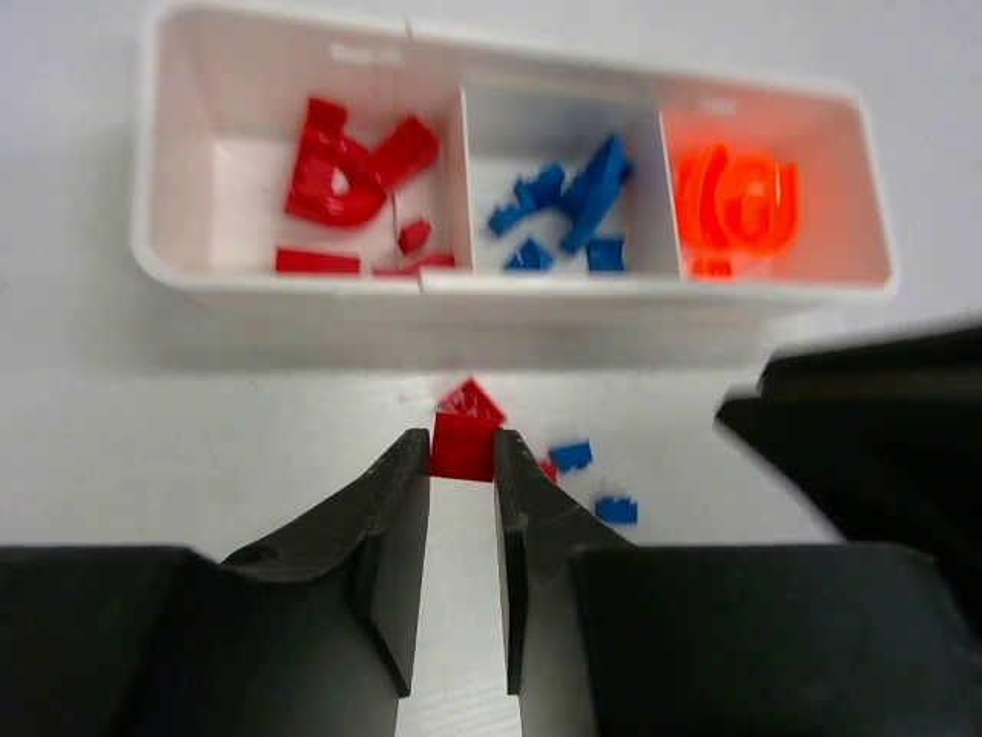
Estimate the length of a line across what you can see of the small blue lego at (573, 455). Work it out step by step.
Actual span ≈ 1.7 cm
Edge pixels: (553, 461), (590, 452)
Apparent span = √((590 - 553)² + (461 - 452)²) = 38 px
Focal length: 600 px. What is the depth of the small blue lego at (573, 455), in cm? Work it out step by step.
Depth = focal length × actual span / apparent span = 600 × 1.7 / 38 = 26.8 cm
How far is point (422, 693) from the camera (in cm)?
22.3
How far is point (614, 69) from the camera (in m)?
0.23
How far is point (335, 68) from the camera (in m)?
0.22
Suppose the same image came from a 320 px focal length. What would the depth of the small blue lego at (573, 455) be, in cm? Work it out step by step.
Depth = focal length × actual span / apparent span = 320 × 1.7 / 38 = 14.3 cm
